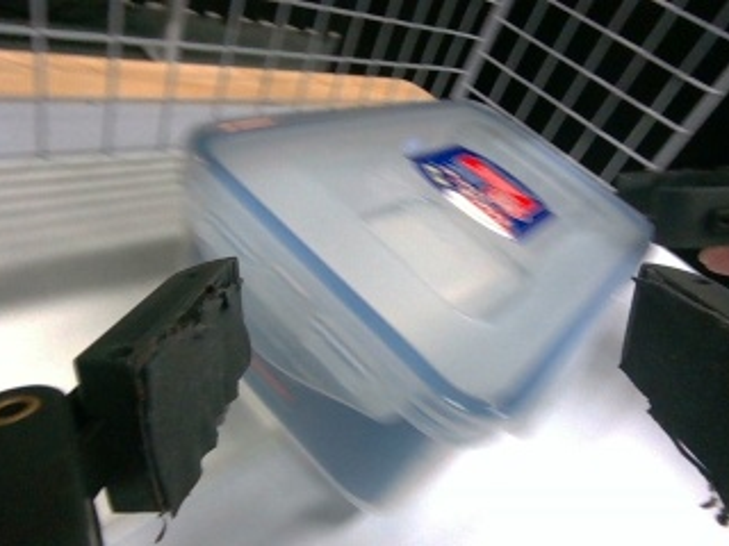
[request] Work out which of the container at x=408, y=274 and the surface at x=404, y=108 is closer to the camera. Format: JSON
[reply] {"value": "container at x=408, y=274"}
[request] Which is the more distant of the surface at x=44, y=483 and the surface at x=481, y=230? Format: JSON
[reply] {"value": "surface at x=481, y=230"}
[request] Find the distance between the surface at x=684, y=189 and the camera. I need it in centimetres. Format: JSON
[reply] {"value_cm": 19}
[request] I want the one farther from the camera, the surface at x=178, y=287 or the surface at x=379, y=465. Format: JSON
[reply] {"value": "surface at x=379, y=465"}
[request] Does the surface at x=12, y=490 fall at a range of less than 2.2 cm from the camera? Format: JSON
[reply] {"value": false}
